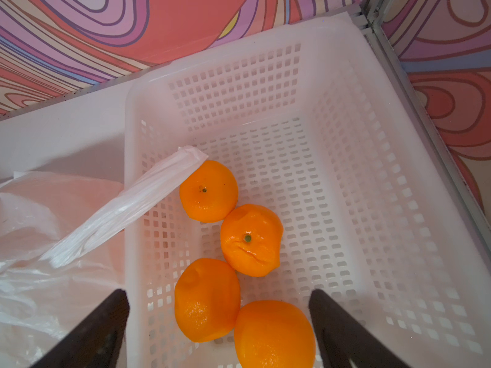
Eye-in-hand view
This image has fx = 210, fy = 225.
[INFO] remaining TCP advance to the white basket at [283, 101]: 10.1 inches
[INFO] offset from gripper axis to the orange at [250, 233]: 1.4 inches right and 2.2 inches down
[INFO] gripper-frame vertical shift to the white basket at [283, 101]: 2.1 inches up
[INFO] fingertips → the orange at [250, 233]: 5.3 inches
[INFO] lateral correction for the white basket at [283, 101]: 3.7 inches right
